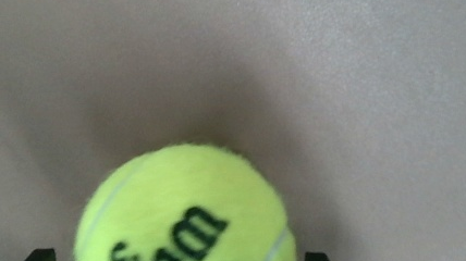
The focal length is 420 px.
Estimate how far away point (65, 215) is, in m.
0.171
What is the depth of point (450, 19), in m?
0.149
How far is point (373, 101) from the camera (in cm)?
15.5
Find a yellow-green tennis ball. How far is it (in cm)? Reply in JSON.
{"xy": [185, 249], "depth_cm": 11.5}
